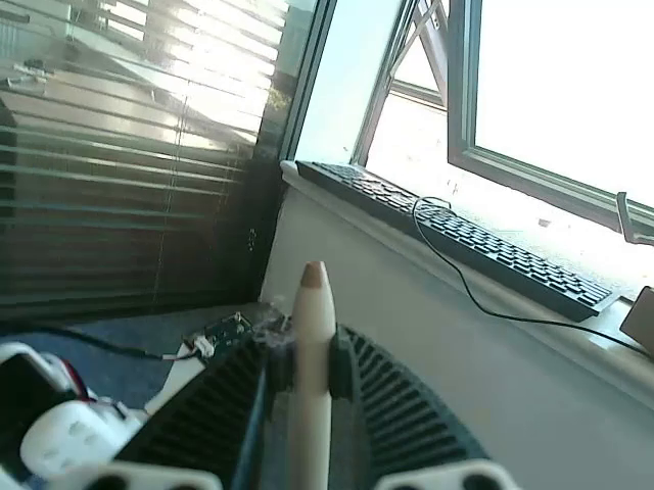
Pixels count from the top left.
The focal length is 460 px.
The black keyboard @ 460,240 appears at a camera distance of 21.7 inches.
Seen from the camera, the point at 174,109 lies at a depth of 27.8 inches.
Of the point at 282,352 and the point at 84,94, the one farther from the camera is the point at 84,94.
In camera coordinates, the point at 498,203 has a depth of 41.2 inches.
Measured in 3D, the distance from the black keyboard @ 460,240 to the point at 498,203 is 21.5 inches.
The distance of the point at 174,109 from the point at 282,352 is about 26.7 inches.
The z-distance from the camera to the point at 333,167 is 30.6 inches.
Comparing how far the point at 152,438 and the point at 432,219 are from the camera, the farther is the point at 432,219.
